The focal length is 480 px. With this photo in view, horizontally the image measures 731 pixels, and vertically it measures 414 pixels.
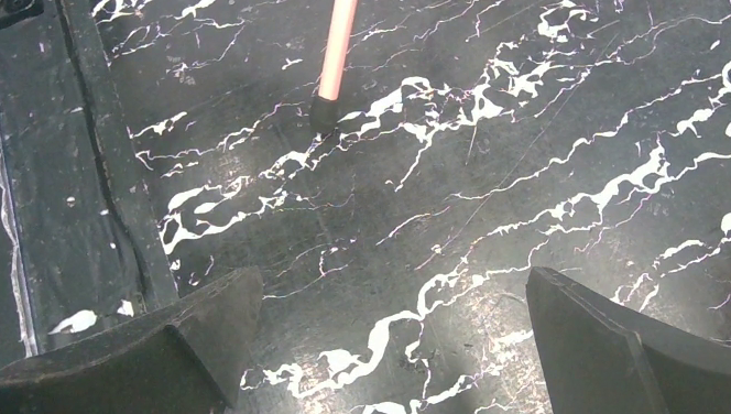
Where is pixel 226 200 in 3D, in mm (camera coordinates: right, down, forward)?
(-95, -4, 336)

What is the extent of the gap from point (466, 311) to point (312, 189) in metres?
0.130

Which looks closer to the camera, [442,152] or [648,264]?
[648,264]

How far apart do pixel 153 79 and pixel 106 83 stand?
40mm

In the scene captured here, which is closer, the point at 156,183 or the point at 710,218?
the point at 710,218

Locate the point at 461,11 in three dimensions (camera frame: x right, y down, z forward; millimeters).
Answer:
(75, -151, 366)

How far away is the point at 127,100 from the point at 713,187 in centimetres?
42.2

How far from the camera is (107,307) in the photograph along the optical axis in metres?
0.323

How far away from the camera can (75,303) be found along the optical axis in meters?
0.327

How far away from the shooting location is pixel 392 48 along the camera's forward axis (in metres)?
0.362

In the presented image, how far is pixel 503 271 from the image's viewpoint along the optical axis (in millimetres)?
291

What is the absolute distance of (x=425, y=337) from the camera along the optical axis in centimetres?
28.4

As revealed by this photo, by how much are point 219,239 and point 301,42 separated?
0.165m

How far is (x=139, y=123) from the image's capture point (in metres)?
0.371

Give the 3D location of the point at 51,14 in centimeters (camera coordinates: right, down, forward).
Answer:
(-26.7, -16.3, 42.6)

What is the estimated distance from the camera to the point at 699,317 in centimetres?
26.4

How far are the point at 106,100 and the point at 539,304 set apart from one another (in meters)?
0.372

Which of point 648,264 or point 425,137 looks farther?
point 425,137

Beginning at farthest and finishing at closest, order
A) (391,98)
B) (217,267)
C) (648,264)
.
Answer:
(391,98)
(217,267)
(648,264)

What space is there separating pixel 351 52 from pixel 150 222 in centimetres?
19.1

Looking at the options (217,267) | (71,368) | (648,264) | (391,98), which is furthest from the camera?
(391,98)

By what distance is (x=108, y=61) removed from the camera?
398 mm

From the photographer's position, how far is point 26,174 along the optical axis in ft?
1.212
